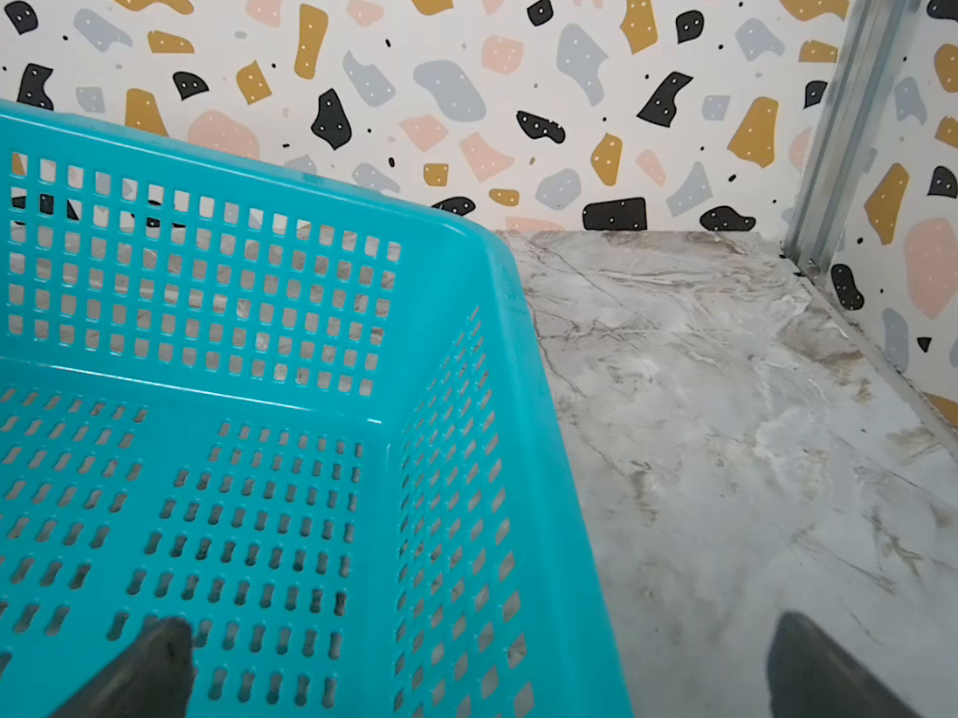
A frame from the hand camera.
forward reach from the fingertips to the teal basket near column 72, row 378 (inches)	6.7
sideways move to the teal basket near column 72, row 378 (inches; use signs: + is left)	7.4
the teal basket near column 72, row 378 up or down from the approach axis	down
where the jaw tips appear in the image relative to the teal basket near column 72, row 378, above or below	below
